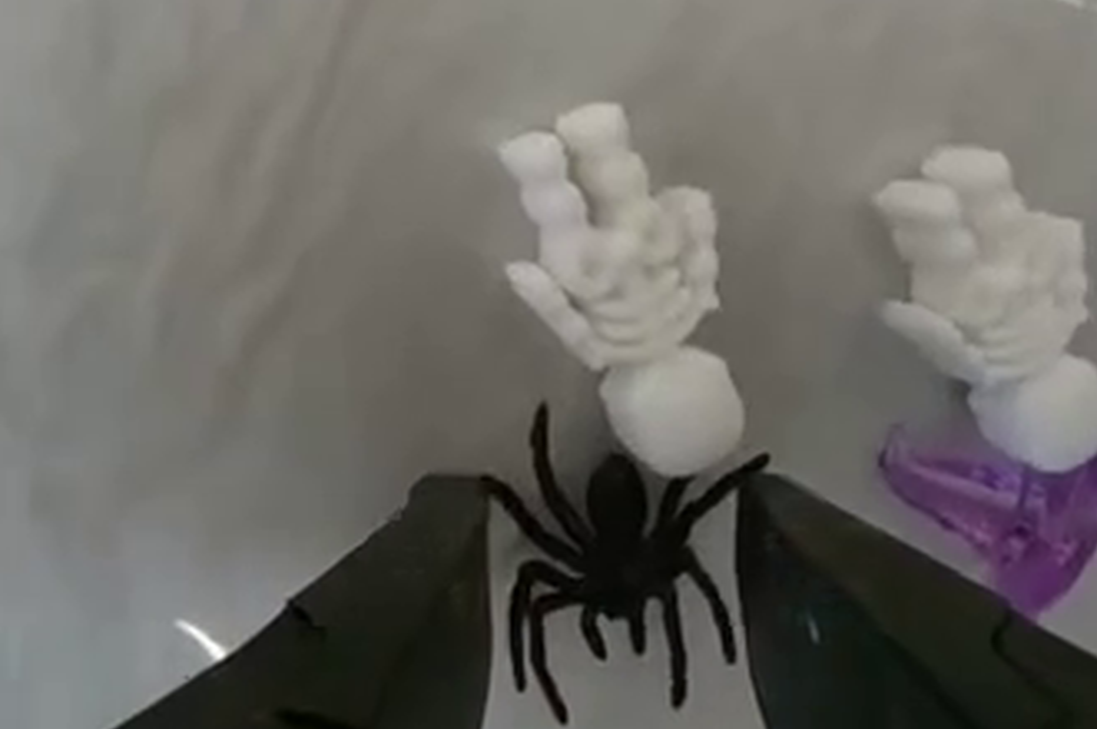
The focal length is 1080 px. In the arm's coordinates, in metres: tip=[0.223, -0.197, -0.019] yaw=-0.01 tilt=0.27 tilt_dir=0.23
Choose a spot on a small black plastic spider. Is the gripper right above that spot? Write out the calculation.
Small black plastic spider: pixel (614, 548)
Spot straight below the gripper: (615, 520)
Gap right in the picture ≈ -0.006 m
Gap up in the picture ≈ 0.005 m (measured parallel to the ground, though from here the point appears below the landing spot)
Picture right, in the arm's axes = (cos(yaw), sin(yaw)) = (cos(-0.01), sin(-0.01)) = (1.000, -0.010)
Picture up, in the arm's axes = (-sin(yaw), cos(yaw)) = (0.010, 1.000)
Move = gap right * picture right + gap up * picture up = -0.006 * (1.000, -0.010) + 0.005 * (0.010, 1.000) = (-0.006, 0.005) m
Target = tip + move = (0.223, -0.197) + (-0.006, 0.005) = (0.217, -0.192) m
Distance to move = sqrt((-0.006)^2 + 0.005^2) = 0.008 m
Lined up (within 0.02 m)? 0.008 < 0.02, so yes
